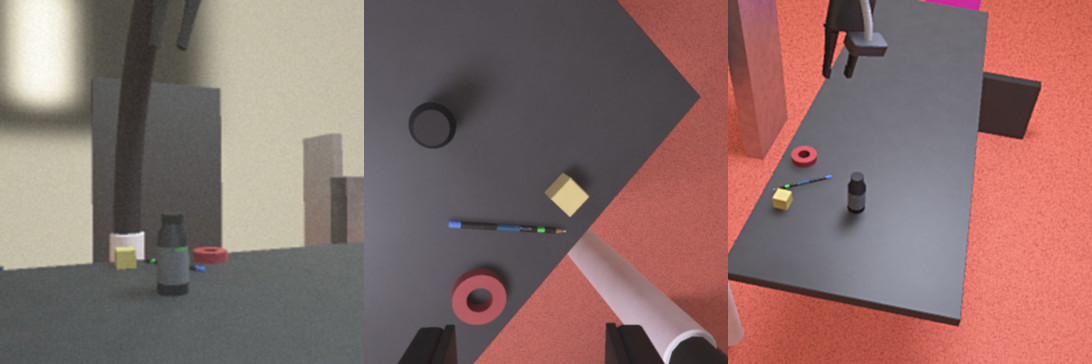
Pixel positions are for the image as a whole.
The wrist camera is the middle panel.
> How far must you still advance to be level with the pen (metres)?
0.345 m
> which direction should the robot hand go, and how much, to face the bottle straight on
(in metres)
left 0.084 m / up 0.042 m
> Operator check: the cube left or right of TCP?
right
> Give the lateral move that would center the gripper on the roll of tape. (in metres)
left 0.059 m
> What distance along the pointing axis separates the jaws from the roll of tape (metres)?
0.331 m
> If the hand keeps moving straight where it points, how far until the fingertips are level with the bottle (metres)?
0.233 m
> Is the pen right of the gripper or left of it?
left
